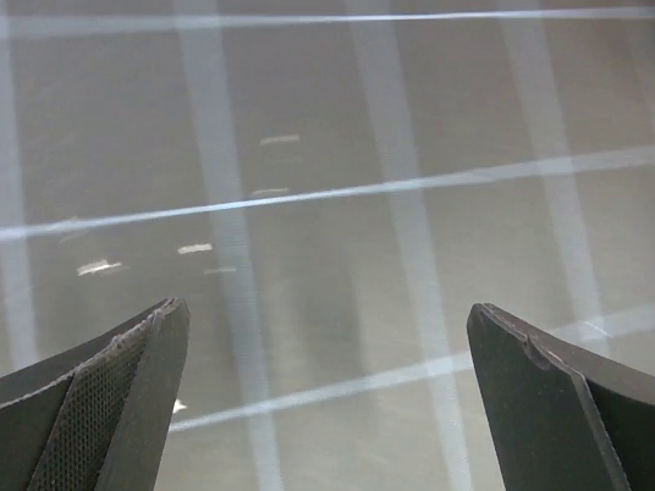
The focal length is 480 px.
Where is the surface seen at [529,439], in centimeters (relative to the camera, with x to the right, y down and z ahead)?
(4.4, 4.3, 10.3)

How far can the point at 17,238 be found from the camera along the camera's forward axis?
23.9 centimetres

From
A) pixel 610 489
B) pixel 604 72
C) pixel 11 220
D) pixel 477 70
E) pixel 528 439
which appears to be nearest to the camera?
pixel 610 489

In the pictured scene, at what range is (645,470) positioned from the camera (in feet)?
0.21

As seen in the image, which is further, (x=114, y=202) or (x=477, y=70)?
(x=477, y=70)

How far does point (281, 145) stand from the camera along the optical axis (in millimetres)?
276

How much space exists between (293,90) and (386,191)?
8.0 cm

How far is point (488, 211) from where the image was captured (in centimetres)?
29.6

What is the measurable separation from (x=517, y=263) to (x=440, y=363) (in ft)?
0.26

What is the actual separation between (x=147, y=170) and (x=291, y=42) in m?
0.12

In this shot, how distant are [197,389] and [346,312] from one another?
0.288ft

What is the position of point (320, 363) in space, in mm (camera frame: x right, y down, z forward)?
(-4, 64, 258)

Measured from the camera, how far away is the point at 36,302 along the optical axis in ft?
0.77

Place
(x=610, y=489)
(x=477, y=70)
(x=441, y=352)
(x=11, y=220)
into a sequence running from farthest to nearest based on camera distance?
(x=477, y=70) → (x=441, y=352) → (x=11, y=220) → (x=610, y=489)

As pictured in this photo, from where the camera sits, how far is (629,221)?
0.32m

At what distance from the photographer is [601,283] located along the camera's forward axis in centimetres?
30.4

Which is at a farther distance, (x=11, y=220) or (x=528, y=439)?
(x=11, y=220)

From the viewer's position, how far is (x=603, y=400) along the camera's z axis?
7.5cm

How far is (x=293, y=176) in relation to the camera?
27.4 cm

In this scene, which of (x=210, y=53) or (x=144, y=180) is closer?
(x=144, y=180)

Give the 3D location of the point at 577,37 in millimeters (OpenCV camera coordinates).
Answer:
(177, -147, 336)

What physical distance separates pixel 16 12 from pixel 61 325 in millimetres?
168

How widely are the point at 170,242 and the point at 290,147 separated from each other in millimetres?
85
